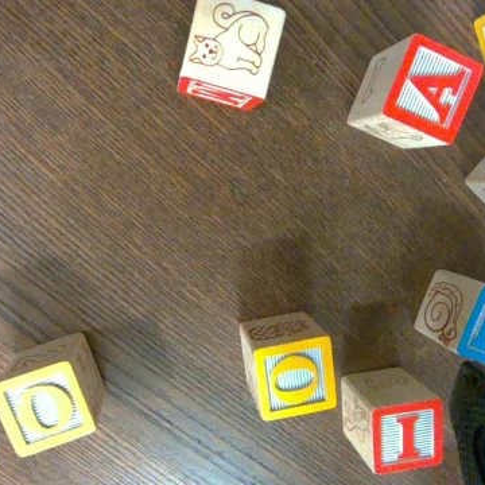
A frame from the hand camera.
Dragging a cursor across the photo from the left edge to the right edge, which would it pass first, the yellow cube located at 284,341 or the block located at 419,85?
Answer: The yellow cube
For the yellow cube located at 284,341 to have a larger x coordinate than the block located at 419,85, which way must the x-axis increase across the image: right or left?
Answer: Left
